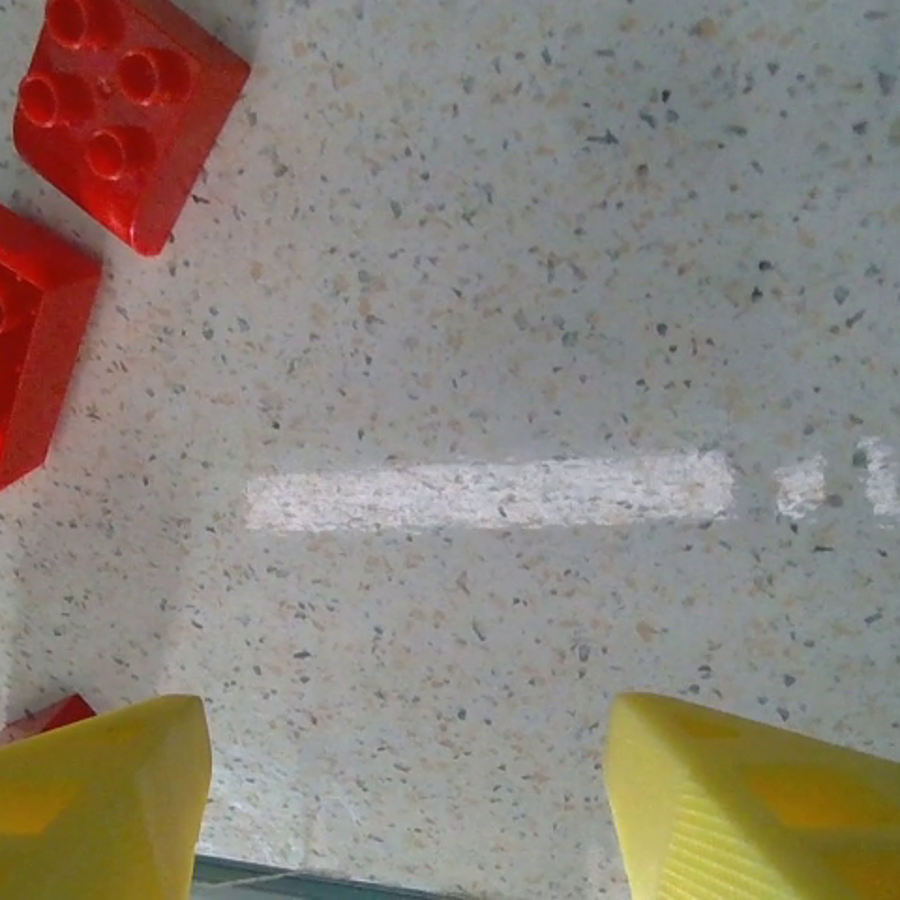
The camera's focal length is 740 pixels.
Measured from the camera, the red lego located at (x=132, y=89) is 0.132m away.
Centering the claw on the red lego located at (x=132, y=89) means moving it 0.049m to the left and 0.074m up.
